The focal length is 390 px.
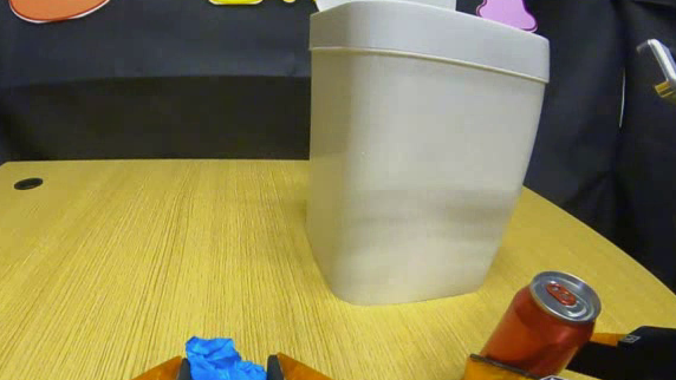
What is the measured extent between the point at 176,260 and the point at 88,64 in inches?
19.76

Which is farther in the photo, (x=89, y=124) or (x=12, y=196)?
(x=89, y=124)

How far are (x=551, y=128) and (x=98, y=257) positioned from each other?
2.977 feet

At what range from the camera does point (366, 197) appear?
27.8 centimetres

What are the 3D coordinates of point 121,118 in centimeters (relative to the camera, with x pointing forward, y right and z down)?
(60.2, -39.0, -15.9)

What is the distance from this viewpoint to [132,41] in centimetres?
56.2

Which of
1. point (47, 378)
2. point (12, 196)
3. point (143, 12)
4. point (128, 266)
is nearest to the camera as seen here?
point (47, 378)

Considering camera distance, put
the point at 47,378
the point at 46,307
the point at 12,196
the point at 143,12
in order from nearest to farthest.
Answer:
1. the point at 47,378
2. the point at 46,307
3. the point at 12,196
4. the point at 143,12

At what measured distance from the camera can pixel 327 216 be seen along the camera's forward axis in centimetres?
33.2

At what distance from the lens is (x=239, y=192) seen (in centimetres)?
52.3

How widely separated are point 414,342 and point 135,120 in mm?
617

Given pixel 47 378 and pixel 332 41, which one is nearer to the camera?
pixel 47 378

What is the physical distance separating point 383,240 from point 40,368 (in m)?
0.277

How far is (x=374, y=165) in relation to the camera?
0.877ft

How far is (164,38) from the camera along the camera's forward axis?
0.578 m

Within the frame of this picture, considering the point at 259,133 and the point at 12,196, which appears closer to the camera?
the point at 12,196

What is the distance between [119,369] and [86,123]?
0.585 metres

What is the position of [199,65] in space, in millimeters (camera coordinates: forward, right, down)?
(611, -235, -259)

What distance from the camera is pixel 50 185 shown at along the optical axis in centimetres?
46.2

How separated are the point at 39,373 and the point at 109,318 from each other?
8.0 cm

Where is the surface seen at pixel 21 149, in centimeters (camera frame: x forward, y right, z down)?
(55.9, -62.1, -10.8)

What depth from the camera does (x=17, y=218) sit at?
1.136ft

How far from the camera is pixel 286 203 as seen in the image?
1.652ft
